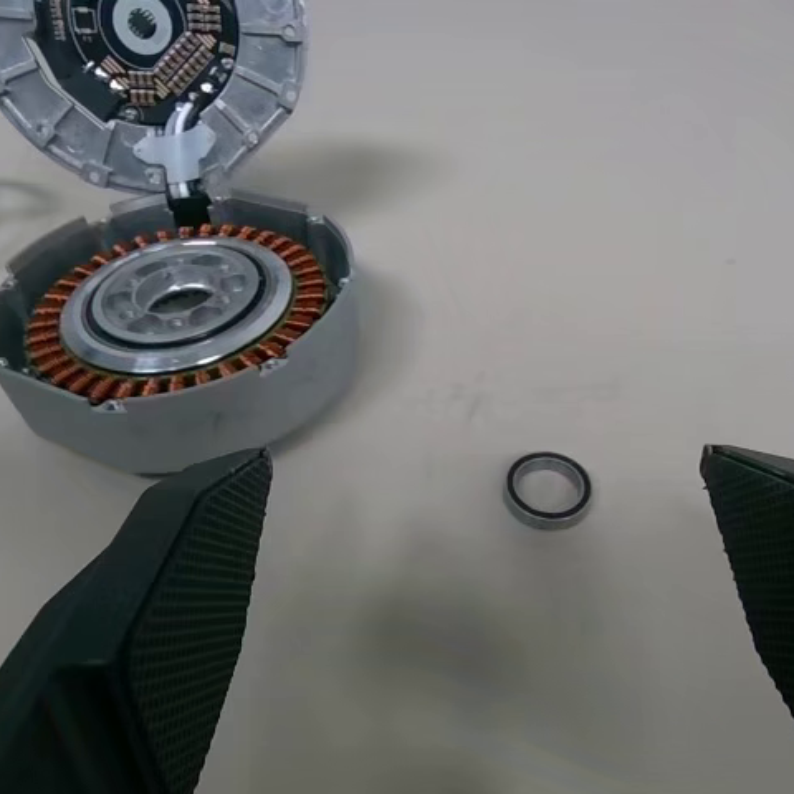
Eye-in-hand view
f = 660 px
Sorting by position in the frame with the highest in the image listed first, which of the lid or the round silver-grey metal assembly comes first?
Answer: the lid
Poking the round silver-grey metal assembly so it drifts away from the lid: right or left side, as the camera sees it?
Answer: left
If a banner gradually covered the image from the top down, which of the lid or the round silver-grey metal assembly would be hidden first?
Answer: the lid
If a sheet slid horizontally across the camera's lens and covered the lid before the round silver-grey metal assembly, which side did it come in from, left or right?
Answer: left
